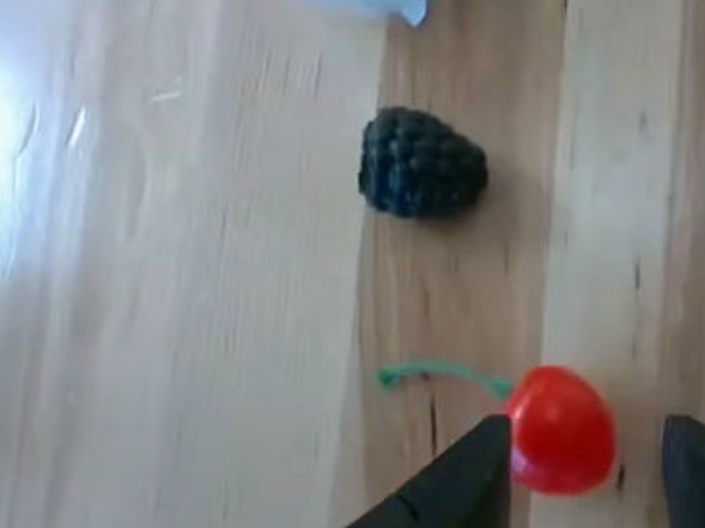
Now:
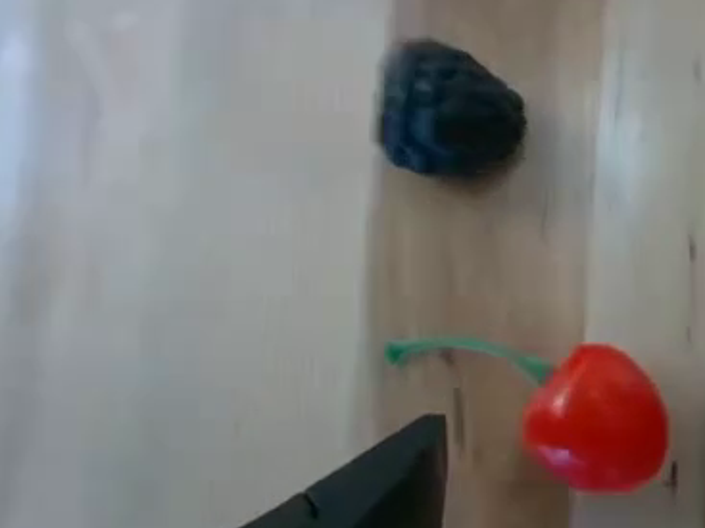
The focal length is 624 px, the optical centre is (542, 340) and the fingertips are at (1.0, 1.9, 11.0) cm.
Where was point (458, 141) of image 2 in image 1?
[427, 190]
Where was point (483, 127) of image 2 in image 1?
[448, 178]
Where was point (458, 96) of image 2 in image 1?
[424, 154]
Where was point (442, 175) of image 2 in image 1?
[417, 218]
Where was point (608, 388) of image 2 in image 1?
[562, 405]
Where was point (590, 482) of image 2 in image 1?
[548, 488]
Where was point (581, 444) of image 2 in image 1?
[540, 455]
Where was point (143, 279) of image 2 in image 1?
[175, 316]
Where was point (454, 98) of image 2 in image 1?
[421, 156]
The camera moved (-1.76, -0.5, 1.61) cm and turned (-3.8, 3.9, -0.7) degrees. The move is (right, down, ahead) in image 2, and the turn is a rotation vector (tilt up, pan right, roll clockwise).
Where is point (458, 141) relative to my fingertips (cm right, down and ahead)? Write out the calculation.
In image 1: (427, 190)
Lens distortion: small
Without the rotation = (427, 190) rotated by (3.8, -3.9, 0.7) degrees = (382, 141)
Shift in x = 382 - 458 = -76 px
Pixels from centre = 382 - 542 = -160 px
Depth = (focal length × move right - pixels from centre × move ahead) / shift = (624 × (-1.76) - (-160) × 1.61) / (-76) = (-1098.24 - (-257.6)) / (-76) = -840.64 / (-76) = 11.1 cm
Right of the camera = (x - centre x) × depth / focal length = (458 - 542) × 11.1 / 624 = -1.5 cm
Down from the camera = (y - centre y) × depth / focal length = (141 - 340) × 11.1 / 624 = -3.5 cm
From the fingertips = (right, down, depth) - fingertips = (-1.5, -3.5, 11.1) - (1.0, 1.9, 11.0) = (-2.5, -5.4, 0.1) cm
Between the fingers? no
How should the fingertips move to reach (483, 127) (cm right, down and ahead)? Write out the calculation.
In image 1: (448, 178)
Lens distortion: small
Without the rotation = (448, 178) rotated by (3.8, -3.9, 0.7) degrees = (404, 129)
Shift in x = 404 - 483 = -79 px
Pixels from centre = 404 - 542 = -138 px
Depth = (focal length × move right - pixels from centre × move ahead) / shift = (624 × (-1.76) - (-138) × 1.61) / (-79) = (-1098.24 - (-222.18)) / (-79) = -876.06 / (-79) = 11.1 cm
Right of the camera = (x - centre x) × depth / focal length = (483 - 542) × 11.1 / 624 = -1.0 cm
Down from the camera = (y - centre y) × depth / focal length = (127 - 340) × 11.1 / 624 = -3.8 cm
From the fingertips = (right, down, depth) - fingertips = (-1.0, -3.8, 11.1) - (1.0, 1.9, 11.0) = (-2.0, -5.7, 0.1) cm
Between the fingers? no
